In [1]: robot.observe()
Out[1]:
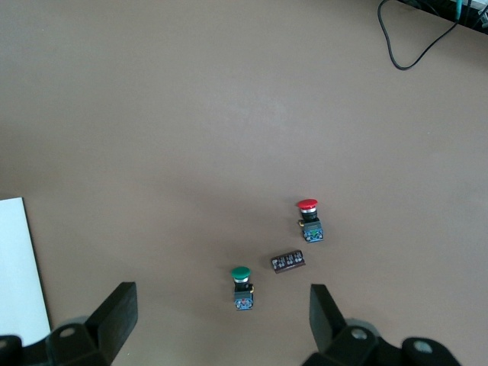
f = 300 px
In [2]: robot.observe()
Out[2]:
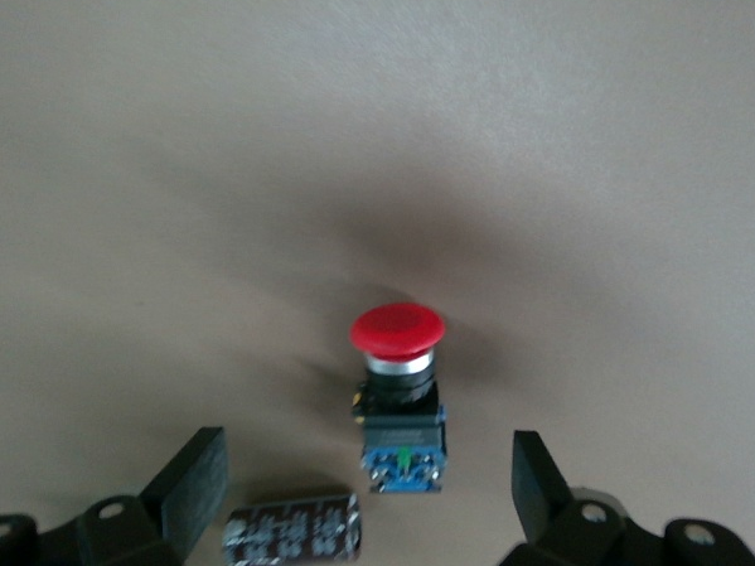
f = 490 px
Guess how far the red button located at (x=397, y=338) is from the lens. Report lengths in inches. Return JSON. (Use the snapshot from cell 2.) {"answer_in": 7.7}
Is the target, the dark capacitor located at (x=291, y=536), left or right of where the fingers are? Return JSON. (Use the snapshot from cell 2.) {"answer": "left"}
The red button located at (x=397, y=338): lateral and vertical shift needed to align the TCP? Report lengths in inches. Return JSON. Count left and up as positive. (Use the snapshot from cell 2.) {"left_in": -0.3, "up_in": 1.1}
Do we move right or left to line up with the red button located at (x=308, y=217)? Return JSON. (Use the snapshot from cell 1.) {"answer": "right"}
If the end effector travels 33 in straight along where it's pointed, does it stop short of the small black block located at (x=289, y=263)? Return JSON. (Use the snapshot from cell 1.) {"answer": false}
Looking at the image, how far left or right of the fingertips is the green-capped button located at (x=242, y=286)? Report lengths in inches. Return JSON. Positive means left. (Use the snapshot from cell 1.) {"left_in": -0.3}
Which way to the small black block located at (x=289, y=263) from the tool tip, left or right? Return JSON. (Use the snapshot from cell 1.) {"answer": "right"}
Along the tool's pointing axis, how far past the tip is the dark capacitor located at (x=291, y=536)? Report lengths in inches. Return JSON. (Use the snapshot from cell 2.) {"answer_in": 2.2}
